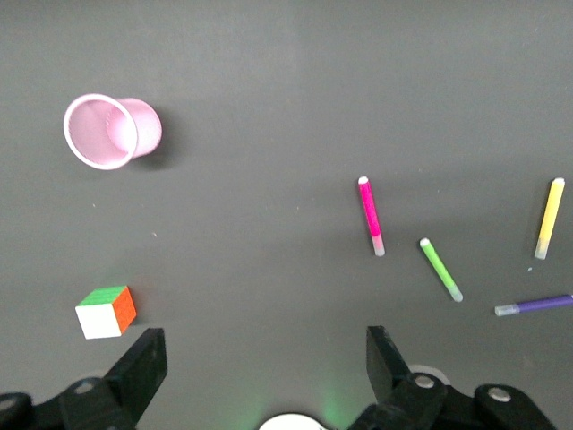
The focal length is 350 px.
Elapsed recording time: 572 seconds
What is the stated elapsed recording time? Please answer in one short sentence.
The elapsed recording time is 572 seconds.
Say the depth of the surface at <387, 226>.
~56.1 cm.
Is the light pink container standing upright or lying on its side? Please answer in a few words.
Lying on its side
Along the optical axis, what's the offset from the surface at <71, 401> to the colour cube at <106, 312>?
~45.3 cm.
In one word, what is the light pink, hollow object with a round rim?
Cup
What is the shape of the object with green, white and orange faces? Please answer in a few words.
A cube
